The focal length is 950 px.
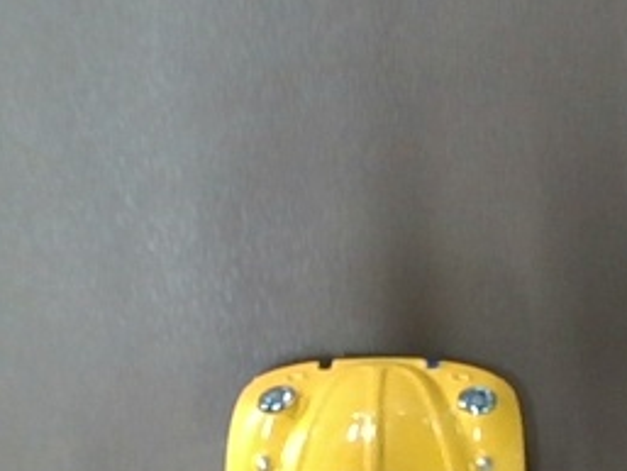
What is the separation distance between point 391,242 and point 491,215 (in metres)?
0.017

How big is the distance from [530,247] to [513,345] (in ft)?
0.053

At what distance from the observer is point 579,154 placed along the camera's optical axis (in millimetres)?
149

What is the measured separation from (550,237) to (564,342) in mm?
17

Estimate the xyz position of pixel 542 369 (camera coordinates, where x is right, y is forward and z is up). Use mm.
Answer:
(38, 151, -22)

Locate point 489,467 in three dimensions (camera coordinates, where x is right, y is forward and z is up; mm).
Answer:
(25, 133, -34)

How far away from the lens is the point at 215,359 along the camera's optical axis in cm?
15.6

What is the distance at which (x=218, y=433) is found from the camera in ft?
0.514

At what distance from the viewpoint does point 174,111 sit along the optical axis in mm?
155

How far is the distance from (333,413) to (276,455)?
1.1 centimetres

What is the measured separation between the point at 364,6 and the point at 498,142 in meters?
0.030

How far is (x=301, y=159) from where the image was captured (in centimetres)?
15.4

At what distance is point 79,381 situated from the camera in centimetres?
15.9

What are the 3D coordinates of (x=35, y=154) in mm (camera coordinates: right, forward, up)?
(-43, 158, 12)

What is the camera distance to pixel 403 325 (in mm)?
153

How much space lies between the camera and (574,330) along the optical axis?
150mm

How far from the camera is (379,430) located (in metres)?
0.132
